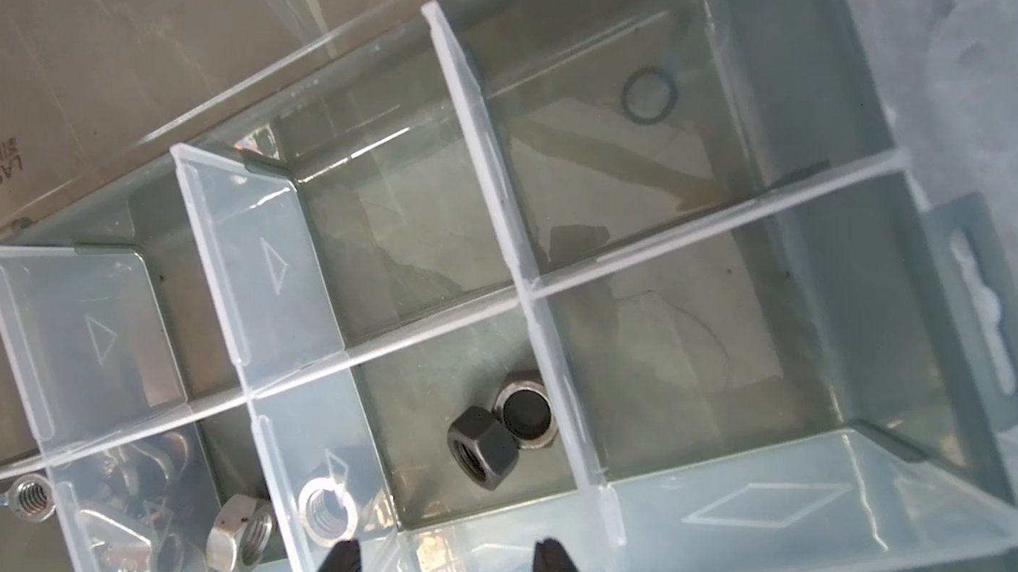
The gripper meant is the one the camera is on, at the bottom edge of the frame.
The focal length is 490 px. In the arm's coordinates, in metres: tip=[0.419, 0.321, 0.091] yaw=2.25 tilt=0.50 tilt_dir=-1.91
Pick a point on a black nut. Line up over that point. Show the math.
Black nut: at (481, 447)
Going straight down, the gripper lands at: (488, 465)
Error right in the image ≈ -0.001 m
Error up in the image ≈ 0.005 m
Image right, in the arm's axes = (cos(yaw), sin(yaw)) = (cos(2.25), sin(2.25)) = (-0.628, 0.778)
Image up, in the arm's axes = (-sin(yaw), cos(yaw)) = (-0.778, -0.628)
Move = error right * image right + error up * image up = -0.001 * (-0.628, 0.778) + 0.005 * (-0.778, -0.628) = (-0.003, -0.004) m
Target = tip + move = (0.419, 0.321) + (-0.003, -0.004) = (0.416, 0.317) m
Length of the move = sqrt((-0.003)^2 + (-0.004)^2) = 0.005 m
Lined up already (within 0.02 m)? 0.005 < 0.02, so yes
